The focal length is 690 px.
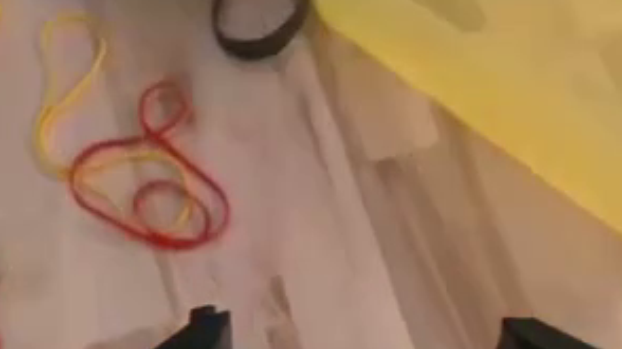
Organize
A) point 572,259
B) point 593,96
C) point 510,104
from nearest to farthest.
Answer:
point 510,104 → point 572,259 → point 593,96

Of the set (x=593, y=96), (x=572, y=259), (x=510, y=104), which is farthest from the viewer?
(x=593, y=96)

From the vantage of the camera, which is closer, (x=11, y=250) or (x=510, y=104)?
(x=510, y=104)

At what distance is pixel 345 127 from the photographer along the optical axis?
32.3 centimetres

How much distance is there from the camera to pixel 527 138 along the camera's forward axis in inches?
11.48

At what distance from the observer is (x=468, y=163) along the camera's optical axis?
0.316 metres

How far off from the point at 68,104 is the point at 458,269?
0.641ft

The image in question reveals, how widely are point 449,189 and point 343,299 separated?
0.228 ft

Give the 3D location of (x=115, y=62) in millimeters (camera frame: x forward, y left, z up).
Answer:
(336, 94, 54)

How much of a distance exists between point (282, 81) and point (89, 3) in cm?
10.6

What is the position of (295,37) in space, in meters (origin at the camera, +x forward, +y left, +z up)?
(0.340, 0.008, 0.066)

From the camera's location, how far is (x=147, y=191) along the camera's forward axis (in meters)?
0.312

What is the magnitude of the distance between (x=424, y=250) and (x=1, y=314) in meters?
0.185

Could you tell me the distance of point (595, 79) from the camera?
0.331 metres

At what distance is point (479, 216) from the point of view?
1.007ft

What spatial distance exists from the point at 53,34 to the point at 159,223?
0.113 metres

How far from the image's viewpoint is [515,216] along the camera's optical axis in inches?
12.09

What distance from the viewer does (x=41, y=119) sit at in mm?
325

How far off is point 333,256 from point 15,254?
140 millimetres

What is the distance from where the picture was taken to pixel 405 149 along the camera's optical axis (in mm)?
319

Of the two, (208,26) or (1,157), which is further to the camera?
(208,26)

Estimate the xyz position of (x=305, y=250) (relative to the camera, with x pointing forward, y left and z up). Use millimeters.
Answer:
(302, 2, -34)

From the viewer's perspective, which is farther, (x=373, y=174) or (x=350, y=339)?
(x=373, y=174)
